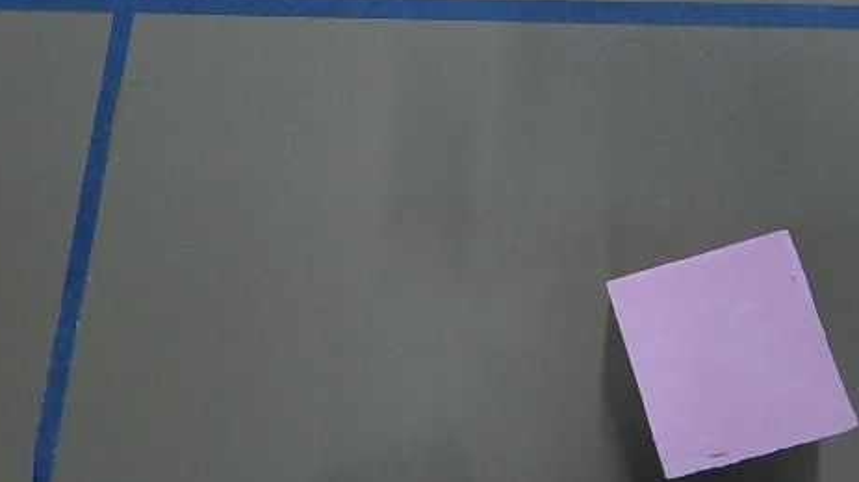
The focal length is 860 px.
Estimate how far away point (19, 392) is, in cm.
36.1
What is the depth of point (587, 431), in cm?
32.4
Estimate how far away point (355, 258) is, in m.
0.351
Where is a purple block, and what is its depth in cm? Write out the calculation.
Position in the image: (722, 334)
Endpoints: (701, 255), (762, 453)
Span in the image = √((762 - 701)² + (453 - 255)²) = 207 px
True span ≈ 6.2 cm
Depth = focal length · true span / span in the image = 860 · 6.2 / 207 = 25.8 cm
